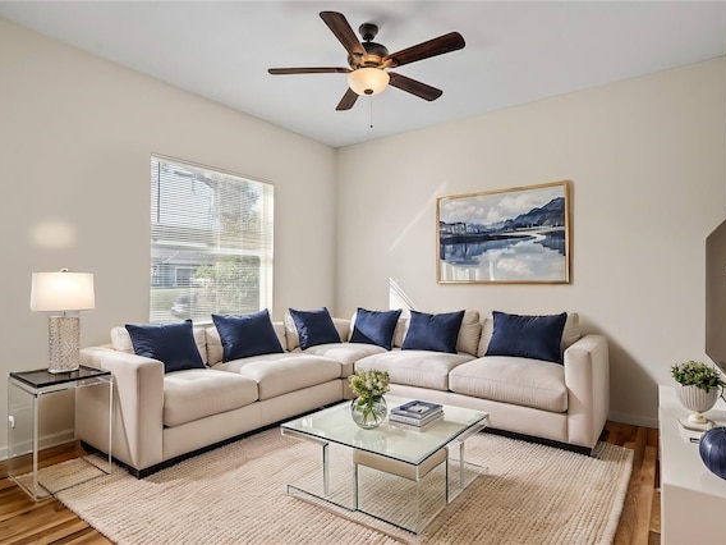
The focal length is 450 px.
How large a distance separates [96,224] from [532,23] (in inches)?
132

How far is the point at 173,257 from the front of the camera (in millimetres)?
3974

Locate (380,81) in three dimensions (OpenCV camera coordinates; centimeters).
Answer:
(10, -115, 275)

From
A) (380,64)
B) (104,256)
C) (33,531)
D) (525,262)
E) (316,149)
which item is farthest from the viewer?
(316,149)

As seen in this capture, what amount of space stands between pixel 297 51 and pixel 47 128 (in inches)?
71.1

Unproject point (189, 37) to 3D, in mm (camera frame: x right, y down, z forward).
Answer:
(-1179, -1597, 3101)

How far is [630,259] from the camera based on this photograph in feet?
12.1

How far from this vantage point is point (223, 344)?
3.79m

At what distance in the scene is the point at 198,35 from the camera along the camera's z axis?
3.07m

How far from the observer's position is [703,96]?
134 inches

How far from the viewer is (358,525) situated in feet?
7.05

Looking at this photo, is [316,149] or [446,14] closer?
[446,14]

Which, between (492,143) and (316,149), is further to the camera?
(316,149)

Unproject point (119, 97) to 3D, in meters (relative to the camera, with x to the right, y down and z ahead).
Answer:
(-1.89, -1.35, 3.54)

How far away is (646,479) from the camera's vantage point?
2646mm

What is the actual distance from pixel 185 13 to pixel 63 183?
1.47m

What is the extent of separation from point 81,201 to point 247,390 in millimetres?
1837

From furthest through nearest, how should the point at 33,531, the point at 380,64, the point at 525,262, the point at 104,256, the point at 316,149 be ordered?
the point at 316,149, the point at 525,262, the point at 104,256, the point at 380,64, the point at 33,531

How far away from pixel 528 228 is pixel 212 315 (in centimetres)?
292

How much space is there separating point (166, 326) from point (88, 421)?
0.76 m

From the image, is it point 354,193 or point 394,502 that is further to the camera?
point 354,193

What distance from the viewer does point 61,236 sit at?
126 inches

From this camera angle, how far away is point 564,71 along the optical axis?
354 centimetres
